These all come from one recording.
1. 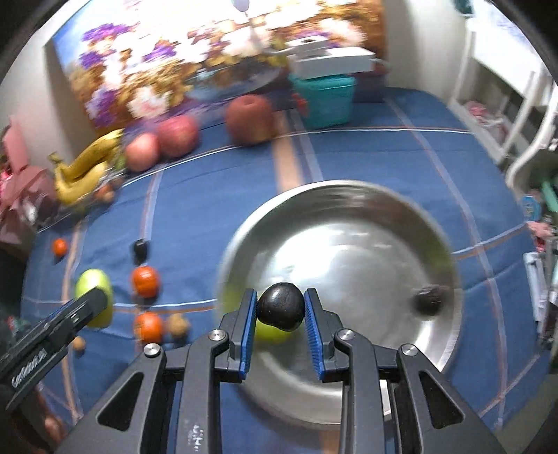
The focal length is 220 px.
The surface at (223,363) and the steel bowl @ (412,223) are 21.2 cm apart.
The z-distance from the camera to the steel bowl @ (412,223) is 19.2 cm.
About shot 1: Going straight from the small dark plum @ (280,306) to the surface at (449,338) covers 16.5 cm.
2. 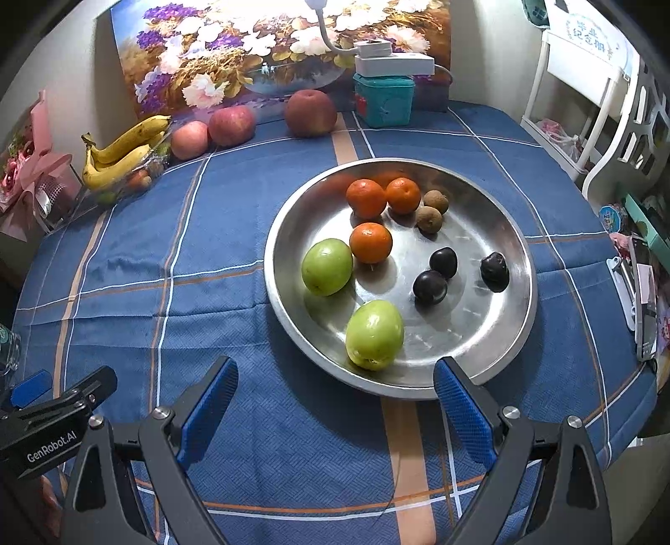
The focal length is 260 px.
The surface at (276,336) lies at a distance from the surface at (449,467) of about 16.9 cm.
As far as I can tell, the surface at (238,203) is 27.3 cm from the camera.
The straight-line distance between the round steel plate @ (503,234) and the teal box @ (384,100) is 25.4 cm.
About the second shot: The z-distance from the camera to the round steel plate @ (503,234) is 20.7 cm.
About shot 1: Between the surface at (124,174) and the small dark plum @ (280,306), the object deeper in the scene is the surface at (124,174).
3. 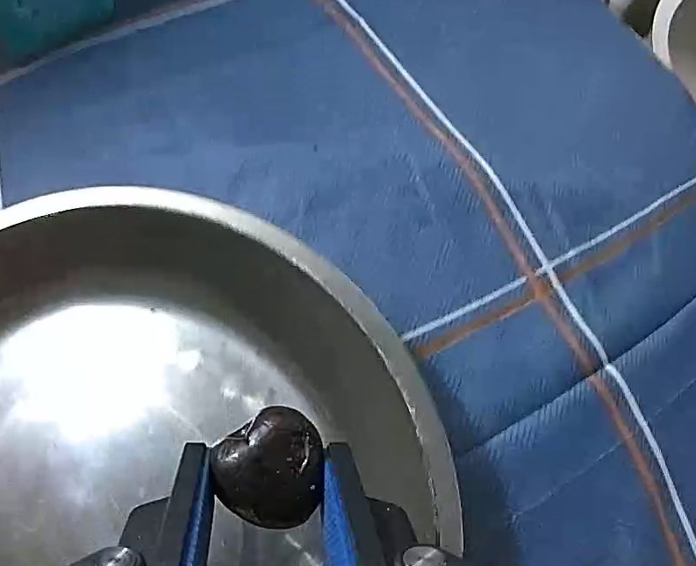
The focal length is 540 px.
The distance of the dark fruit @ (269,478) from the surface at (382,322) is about 7.0 cm.
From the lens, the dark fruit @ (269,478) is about 10.7 cm away.
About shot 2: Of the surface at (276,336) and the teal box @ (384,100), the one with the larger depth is the teal box @ (384,100).
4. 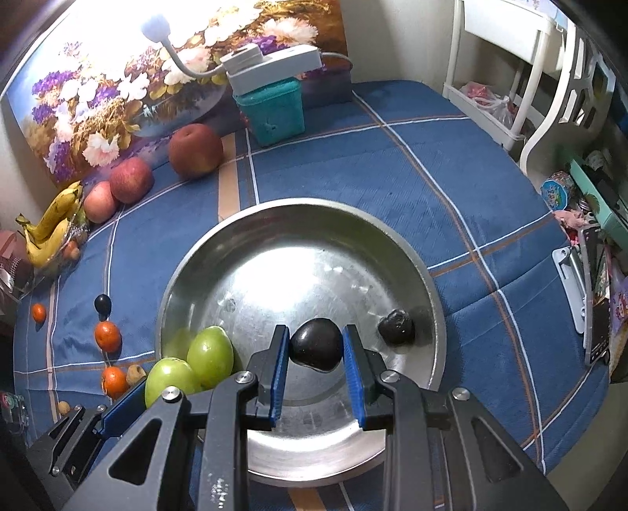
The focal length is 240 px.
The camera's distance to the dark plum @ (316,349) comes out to 11.1 cm.
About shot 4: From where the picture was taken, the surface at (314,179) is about 25.9 cm away.
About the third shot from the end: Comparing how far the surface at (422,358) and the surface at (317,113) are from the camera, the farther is the surface at (317,113).
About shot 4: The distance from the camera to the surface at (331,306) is 20.3 cm.
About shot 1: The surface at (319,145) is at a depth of 27.9 cm.
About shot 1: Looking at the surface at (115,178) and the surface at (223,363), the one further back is the surface at (115,178).
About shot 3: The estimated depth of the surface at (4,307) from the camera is 17.8 cm.
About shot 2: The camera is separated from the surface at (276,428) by 16.5 cm.
